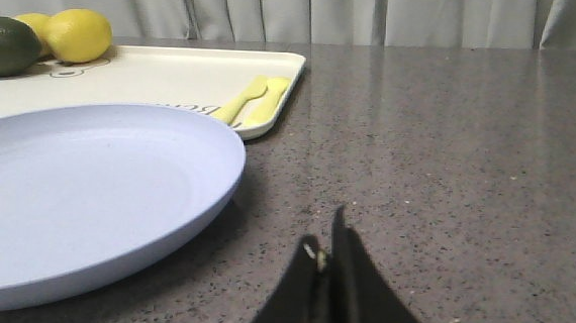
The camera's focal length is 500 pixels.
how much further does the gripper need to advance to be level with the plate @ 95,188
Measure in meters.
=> 0.199 m.
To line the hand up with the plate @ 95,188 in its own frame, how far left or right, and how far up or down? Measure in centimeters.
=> 15.3 cm to the left, 7.8 cm down.
